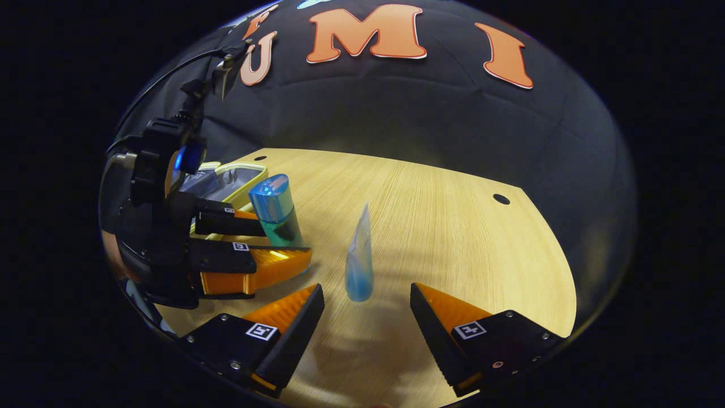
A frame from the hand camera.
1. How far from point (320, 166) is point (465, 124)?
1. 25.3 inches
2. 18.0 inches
2
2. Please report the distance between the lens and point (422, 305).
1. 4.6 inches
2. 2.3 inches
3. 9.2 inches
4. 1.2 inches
1
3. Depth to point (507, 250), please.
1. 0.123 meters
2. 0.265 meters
2
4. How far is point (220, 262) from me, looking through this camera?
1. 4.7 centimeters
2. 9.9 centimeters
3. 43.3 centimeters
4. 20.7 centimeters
2
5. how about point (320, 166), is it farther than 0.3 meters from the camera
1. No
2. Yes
2
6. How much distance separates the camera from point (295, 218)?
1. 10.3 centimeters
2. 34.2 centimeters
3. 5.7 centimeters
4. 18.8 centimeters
4
